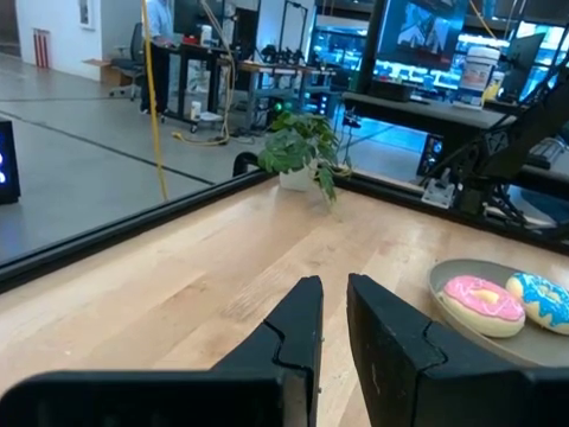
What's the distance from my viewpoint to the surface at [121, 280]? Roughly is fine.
38 cm
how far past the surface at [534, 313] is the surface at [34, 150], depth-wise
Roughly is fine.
244 cm
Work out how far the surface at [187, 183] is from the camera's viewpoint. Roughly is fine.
265 cm
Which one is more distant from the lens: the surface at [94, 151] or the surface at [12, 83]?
The surface at [12, 83]
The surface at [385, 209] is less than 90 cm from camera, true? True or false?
True
